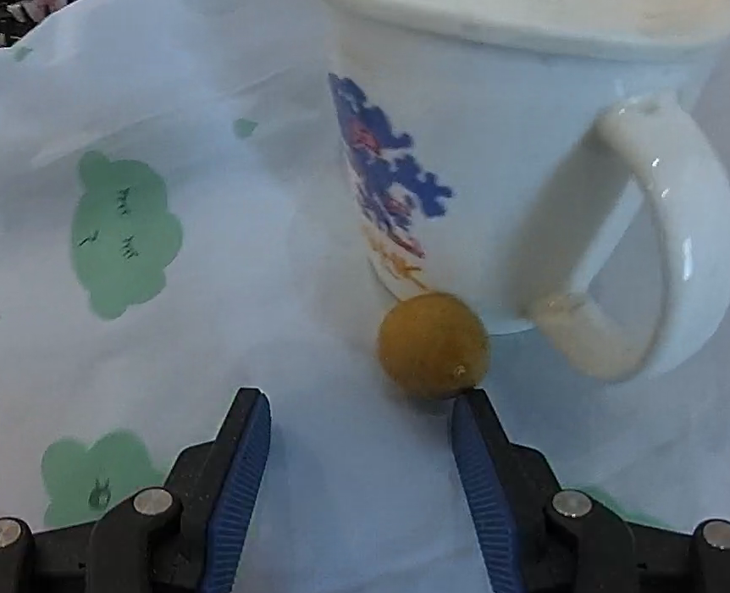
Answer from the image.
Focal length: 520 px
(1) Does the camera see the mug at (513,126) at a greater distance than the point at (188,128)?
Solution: no
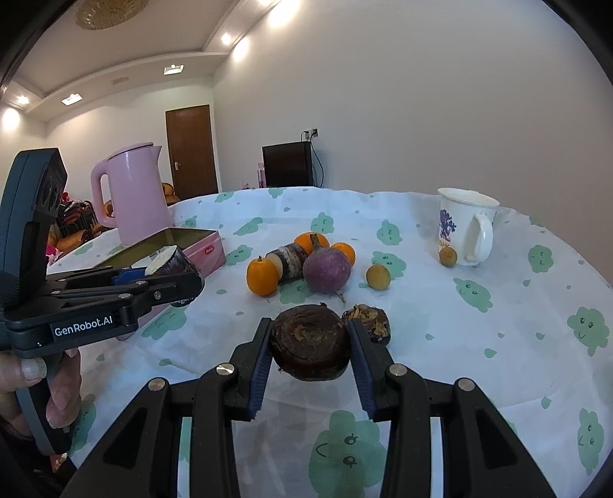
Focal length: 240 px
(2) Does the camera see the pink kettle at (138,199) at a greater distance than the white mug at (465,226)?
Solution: yes
